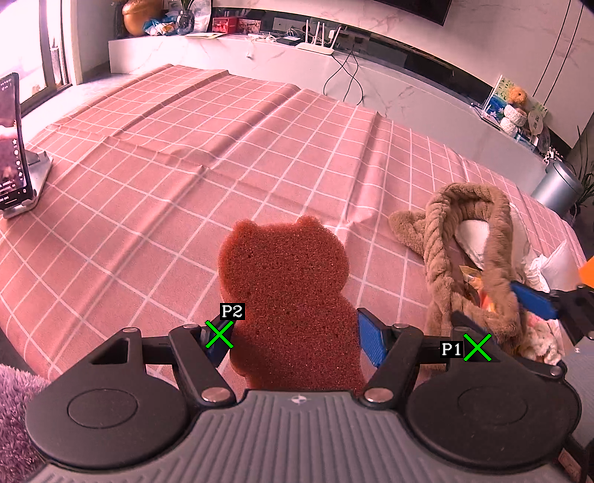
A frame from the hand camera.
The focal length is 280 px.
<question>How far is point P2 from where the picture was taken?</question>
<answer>Around 10.9 cm</answer>
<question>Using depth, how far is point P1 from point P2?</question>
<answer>Around 10.0 cm</answer>
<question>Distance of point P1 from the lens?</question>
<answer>Around 7.6 cm</answer>
